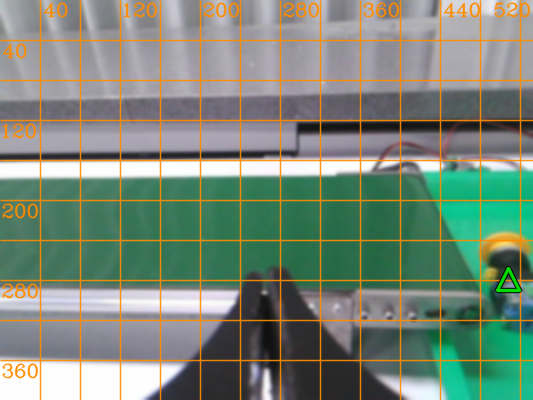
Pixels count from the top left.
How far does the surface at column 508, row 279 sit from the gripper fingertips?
Estimated at 10.4 inches.
